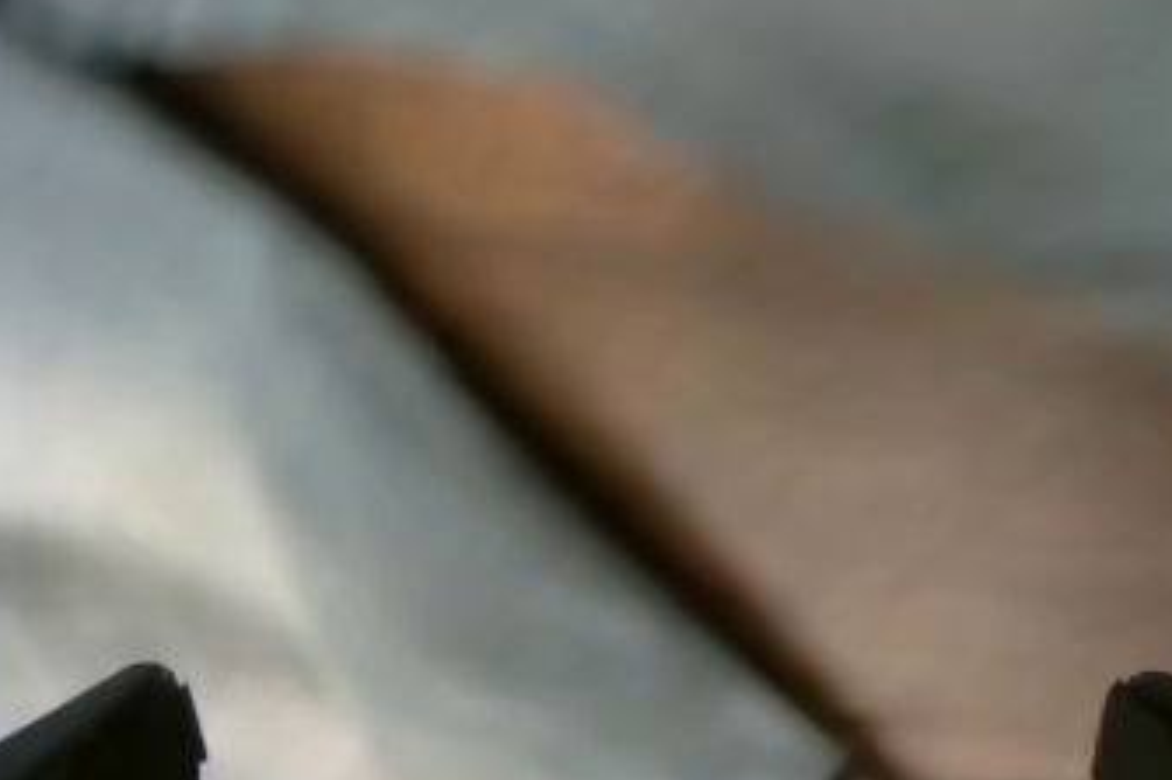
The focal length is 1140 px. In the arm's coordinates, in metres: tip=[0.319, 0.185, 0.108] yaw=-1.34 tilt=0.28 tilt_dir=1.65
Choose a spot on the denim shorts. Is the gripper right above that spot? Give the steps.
Denim shorts: pixel (236, 498)
Spot straight below the gripper: (831, 277)
Gap right in the picture ~ -0.130 m
Gap up in the picture ~ -0.066 m
Picture right, in the arm's axes = (cos(yaw), sin(yaw)) = (cos(-1.34), sin(-1.34)) = (0.229, -0.973)
Picture up, in the arm's axes = (-sin(yaw), cos(yaw)) = (0.973, 0.229)
Move = gap right * picture right + gap up * picture up = -0.130 * (0.229, -0.973) + (-0.066) * (0.973, 0.229) = (-0.094, 0.111) m
Target = tip + move = (0.319, 0.185) + (-0.094, 0.111) = (0.225, 0.296) m
Length of the move = sqrt((-0.094)**2 + 0.111**2) = 0.145 m
Lined up (within 0.02 m)? 0.145 >= 0.02, so no
